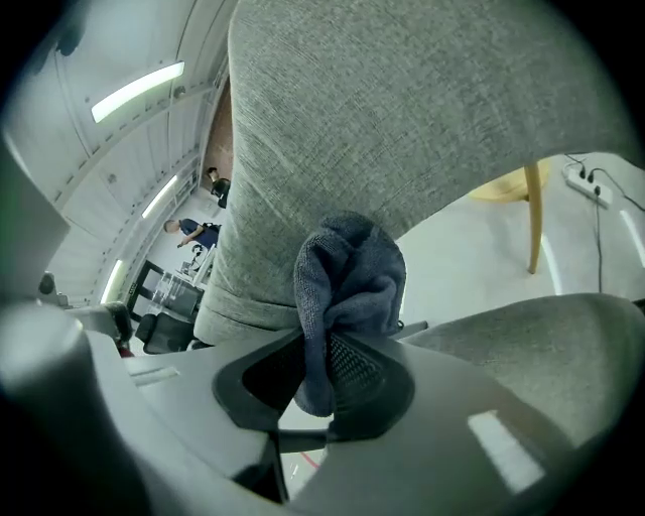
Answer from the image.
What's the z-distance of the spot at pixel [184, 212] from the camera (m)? Depth: 3.89 m.
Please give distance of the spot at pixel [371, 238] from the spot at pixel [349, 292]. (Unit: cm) Straight line: 4 cm.
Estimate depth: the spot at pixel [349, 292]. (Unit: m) About 0.11 m from the camera.
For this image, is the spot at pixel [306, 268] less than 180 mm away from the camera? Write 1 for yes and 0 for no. 1
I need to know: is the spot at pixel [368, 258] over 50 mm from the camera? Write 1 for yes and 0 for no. 1
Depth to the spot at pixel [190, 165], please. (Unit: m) 3.20 m.
